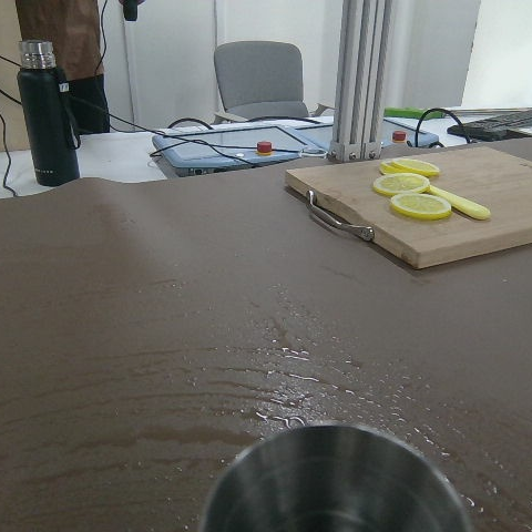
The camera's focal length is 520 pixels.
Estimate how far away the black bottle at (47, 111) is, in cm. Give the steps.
Actual size ≈ 6.9 cm
Opposite edges: (25, 116), (68, 107)
Size in the image = sqrt((68 - 25)^2 + (116 - 107)^2) = 44 px
Distance = focal length * actual size / size in the image = 520 * 6.9 / 44 = 81.5 cm
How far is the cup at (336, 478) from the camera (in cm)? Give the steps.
Actual size ≈ 8.6 cm
Opposite edges: (220, 478), (444, 478)
Size in the image = 444 - 220 = 224 px
Distance = focal length * actual size / size in the image = 520 * 8.6 / 224 = 20.0 cm
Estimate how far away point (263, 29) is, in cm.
255.0
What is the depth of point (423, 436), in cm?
26.7
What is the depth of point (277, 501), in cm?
21.0
